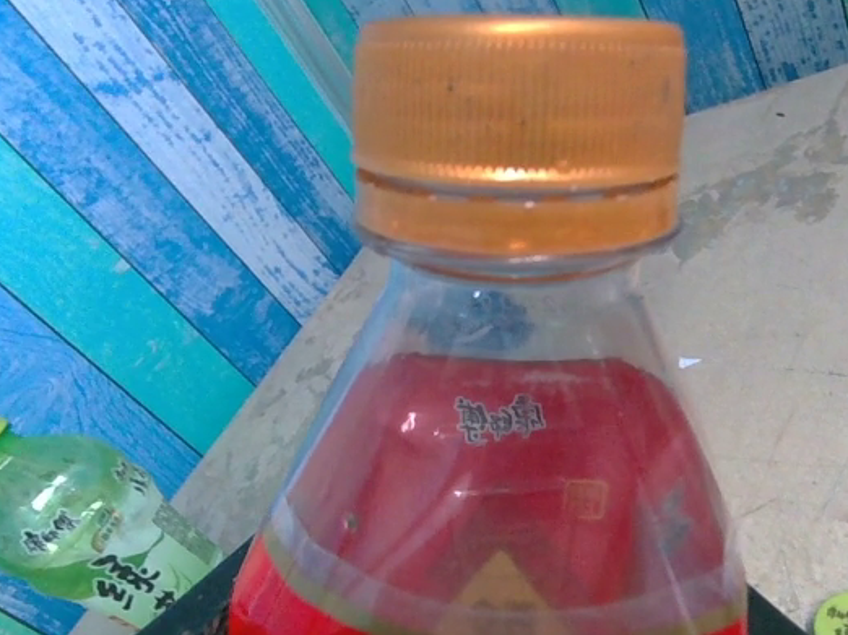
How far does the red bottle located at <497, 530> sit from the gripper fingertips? roughly 43 mm
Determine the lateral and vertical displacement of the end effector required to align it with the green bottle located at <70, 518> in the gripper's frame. left by 176 mm; down by 130 mm
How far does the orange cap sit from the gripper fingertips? roughly 68 mm
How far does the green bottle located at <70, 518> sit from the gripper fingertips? roughly 257 mm
